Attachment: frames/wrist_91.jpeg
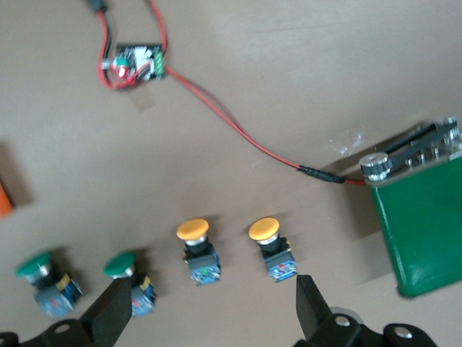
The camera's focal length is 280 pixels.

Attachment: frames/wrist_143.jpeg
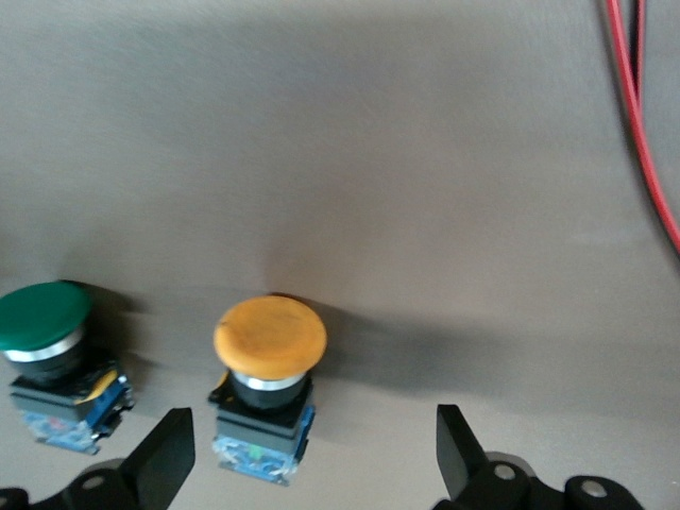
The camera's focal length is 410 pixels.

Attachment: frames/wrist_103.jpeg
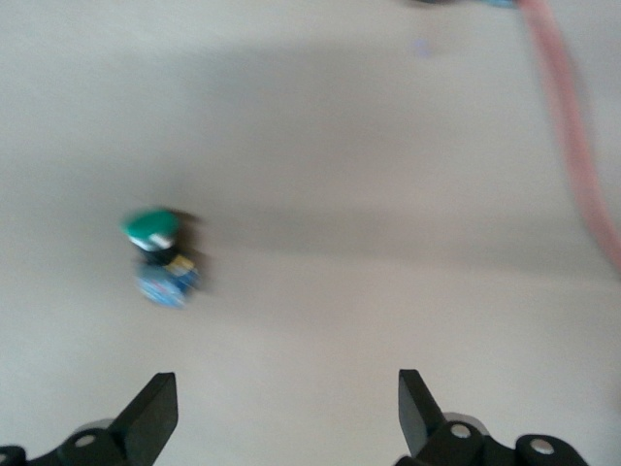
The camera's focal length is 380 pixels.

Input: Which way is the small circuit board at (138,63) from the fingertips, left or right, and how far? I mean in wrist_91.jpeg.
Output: Left by 9.0 centimeters
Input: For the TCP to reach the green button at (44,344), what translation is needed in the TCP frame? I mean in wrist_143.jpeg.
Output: Left by 10.8 centimeters, up by 2.9 centimeters, back by 0.0 centimeters
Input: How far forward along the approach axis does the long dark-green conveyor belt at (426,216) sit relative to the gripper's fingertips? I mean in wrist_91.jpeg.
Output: 13.2 centimeters
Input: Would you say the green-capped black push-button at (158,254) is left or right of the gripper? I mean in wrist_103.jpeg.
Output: Left
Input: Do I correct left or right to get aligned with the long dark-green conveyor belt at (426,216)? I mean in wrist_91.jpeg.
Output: Right
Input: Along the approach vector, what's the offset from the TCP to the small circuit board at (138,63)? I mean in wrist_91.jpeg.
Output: 14.4 centimeters
